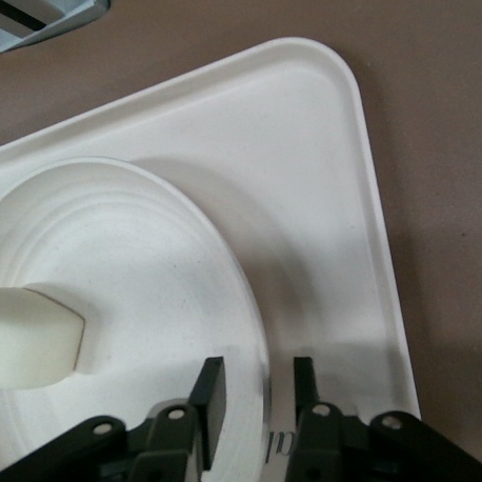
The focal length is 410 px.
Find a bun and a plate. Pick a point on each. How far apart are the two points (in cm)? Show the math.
Bun: at (16, 338), depth ≈ 18.2 cm
Plate: at (136, 250), depth ≈ 19.5 cm
Gap across the image ≈ 6.3 cm
Depth gap = 19.5 - 18.2 = 1.3 cm
Total distance = √(gap across the image² + depth gap²) = √(6.3² + 1.3²) = 6.4 cm
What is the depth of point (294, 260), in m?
0.177
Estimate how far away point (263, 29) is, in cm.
19.0
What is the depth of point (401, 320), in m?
0.154
